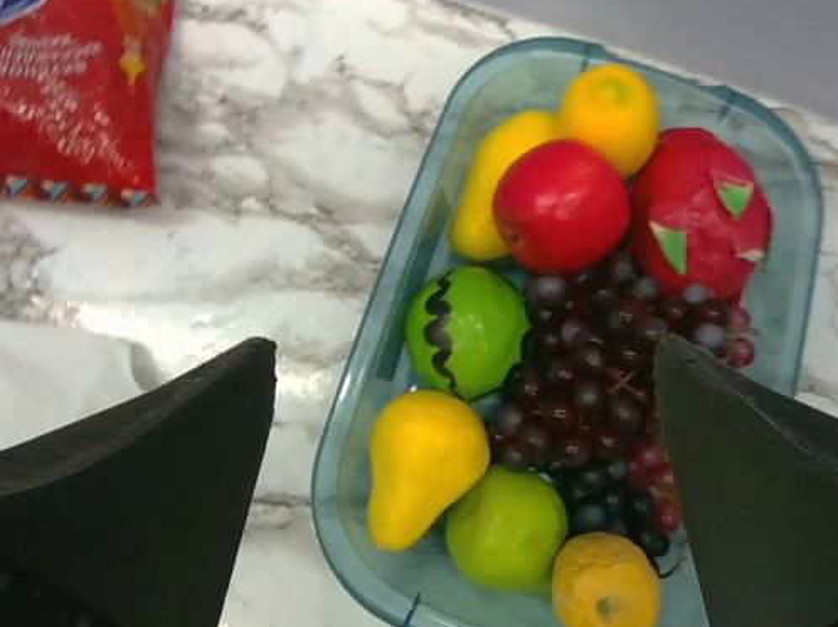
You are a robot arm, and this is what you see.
Could you tell me how far to the left or right the white garment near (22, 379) is from the fingers, in millimeters? Roughly is fine. left 301
Along the gripper's pointing direction, would the white garment lie beyond a 60 millimetres advance? (yes/no) Yes.
